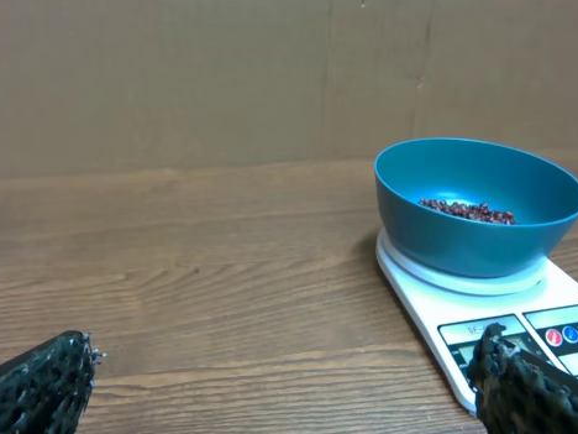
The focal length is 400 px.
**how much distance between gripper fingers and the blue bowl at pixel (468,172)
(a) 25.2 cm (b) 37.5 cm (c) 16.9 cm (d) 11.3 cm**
(b)

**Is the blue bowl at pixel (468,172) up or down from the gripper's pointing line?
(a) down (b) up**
(a)

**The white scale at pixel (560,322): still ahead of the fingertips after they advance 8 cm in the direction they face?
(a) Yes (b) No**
(a)

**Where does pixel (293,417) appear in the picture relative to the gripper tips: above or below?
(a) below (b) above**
(a)

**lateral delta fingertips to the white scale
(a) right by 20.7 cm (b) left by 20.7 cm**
(a)

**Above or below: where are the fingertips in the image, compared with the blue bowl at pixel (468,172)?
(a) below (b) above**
(a)

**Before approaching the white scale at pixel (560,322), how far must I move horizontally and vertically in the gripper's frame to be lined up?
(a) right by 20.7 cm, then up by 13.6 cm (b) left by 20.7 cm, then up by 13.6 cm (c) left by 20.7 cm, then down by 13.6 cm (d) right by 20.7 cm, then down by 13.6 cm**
(d)

